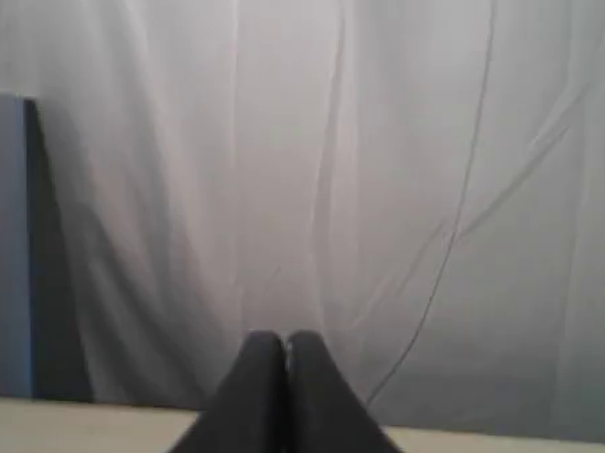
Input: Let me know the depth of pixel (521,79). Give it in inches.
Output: 29.5 inches
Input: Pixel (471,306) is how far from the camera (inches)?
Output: 32.5 inches
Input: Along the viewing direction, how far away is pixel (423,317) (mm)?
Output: 829 millimetres
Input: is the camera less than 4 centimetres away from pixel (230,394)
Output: No
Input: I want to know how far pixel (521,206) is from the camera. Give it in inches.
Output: 31.1 inches
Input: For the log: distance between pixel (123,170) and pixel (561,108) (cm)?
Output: 52.2 centimetres
